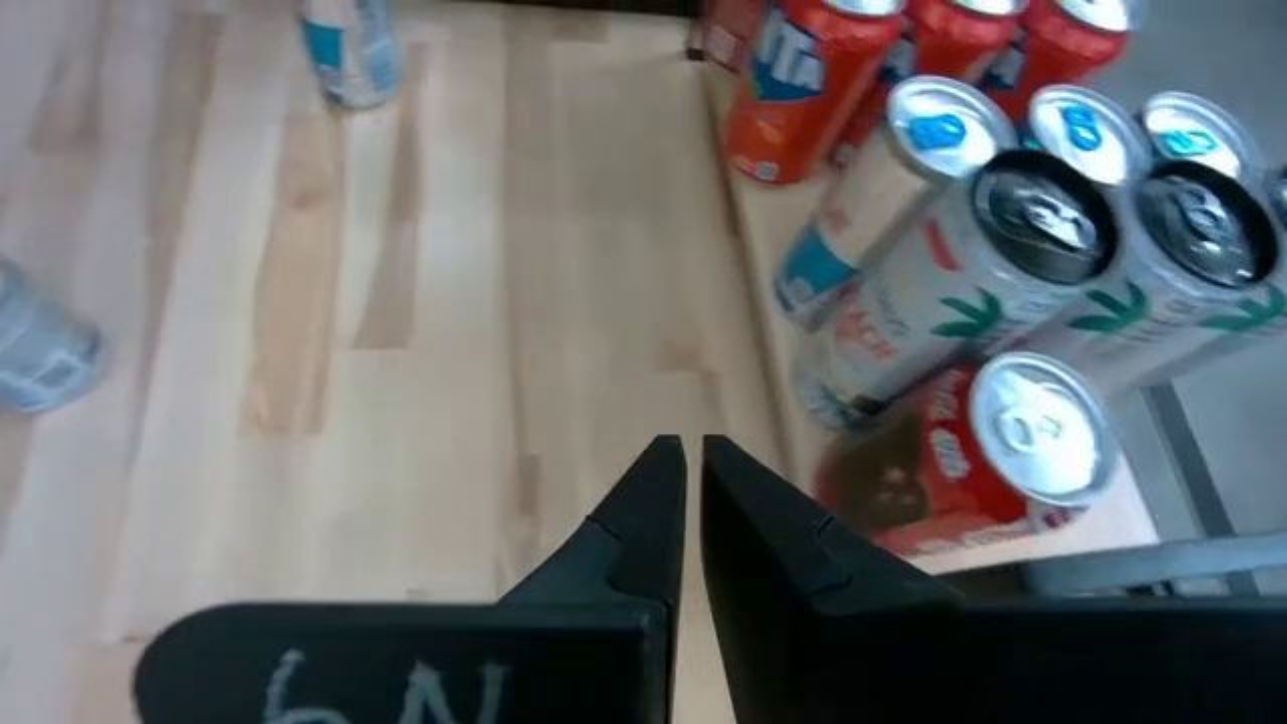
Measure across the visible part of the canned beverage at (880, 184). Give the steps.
Physical size: about 13.3 cm
Edges: (774, 281), (980, 94)
Apparent size = sqrt((980 - 774)^2 + (281 - 94)^2) = 278 px
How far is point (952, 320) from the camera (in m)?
0.23
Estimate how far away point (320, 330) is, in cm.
36.3
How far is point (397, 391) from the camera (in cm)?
35.7
